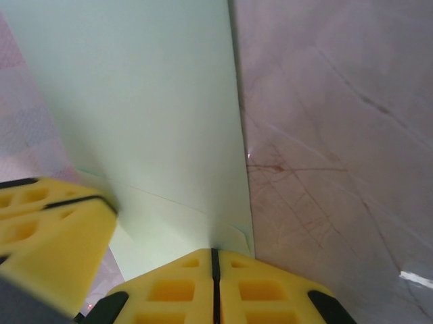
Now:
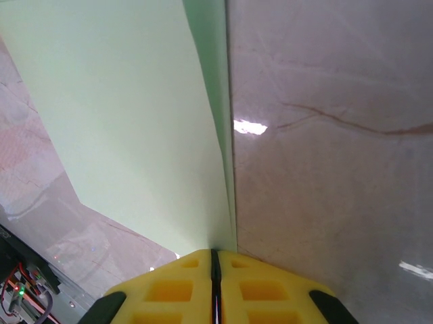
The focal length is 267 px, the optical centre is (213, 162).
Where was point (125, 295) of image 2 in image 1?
on the gripper
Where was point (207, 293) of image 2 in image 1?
on the gripper
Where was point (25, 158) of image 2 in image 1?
hidden
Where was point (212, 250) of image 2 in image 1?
on the gripper
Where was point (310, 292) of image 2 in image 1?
on the gripper
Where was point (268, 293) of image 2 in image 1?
on the gripper
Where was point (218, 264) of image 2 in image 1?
on the gripper
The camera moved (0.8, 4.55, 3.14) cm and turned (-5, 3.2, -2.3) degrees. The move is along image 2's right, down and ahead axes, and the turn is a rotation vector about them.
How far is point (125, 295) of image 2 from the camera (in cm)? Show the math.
Same point in image 1: it moves with the camera, so can't triangulate
Estimated depth ≈ 6.1 cm
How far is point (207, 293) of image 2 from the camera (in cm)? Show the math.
Same point in image 1: it moves with the camera, so can't triangulate
Estimated depth ≈ 6.2 cm
